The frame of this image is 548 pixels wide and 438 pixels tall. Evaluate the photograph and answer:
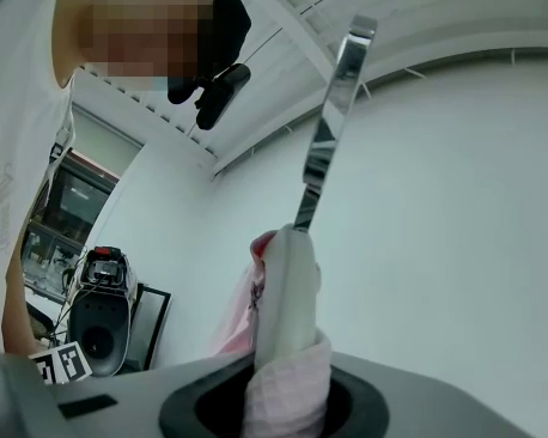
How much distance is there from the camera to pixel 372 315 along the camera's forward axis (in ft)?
1.483

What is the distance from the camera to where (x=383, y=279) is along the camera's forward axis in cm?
49.2

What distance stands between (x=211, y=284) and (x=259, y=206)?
0.619 metres

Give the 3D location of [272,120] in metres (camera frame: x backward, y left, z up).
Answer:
(-1.517, 0.020, 0.858)

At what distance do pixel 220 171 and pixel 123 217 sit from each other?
1.238 meters

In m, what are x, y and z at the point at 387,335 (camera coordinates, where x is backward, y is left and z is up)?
(-0.389, -0.324, -0.320)

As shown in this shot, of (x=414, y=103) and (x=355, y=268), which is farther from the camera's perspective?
(x=414, y=103)

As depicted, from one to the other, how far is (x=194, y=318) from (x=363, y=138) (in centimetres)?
154.8

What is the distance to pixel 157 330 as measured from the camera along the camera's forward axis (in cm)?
137.2

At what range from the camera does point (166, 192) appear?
1.853m

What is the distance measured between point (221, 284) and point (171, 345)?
2.592 feet

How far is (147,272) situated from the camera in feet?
5.233

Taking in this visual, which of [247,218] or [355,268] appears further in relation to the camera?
[247,218]

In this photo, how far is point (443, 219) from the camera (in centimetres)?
44.9

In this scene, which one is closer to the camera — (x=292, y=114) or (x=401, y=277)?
(x=401, y=277)

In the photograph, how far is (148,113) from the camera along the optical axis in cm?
178.0

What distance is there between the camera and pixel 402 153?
0.692 m

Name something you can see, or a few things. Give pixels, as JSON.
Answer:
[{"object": "pink fabric", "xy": [284, 402]}, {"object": "hook", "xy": [329, 121]}]
